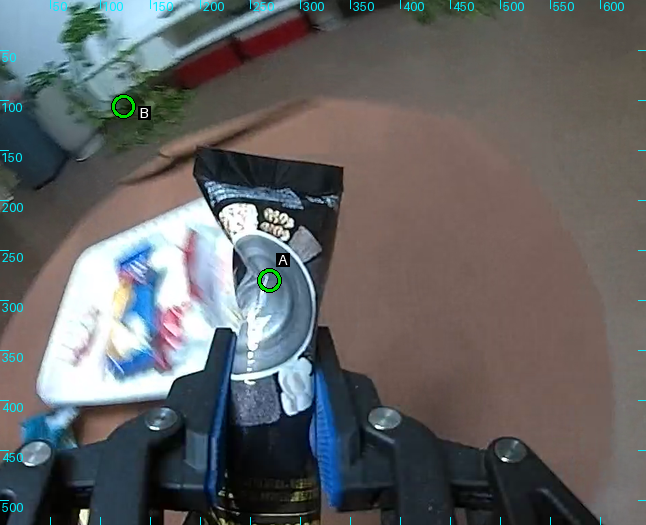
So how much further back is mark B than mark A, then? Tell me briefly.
Roughly 183.9 centimeters farther from the camera.
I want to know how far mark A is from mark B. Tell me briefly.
That's roughly 227.0 centimeters.
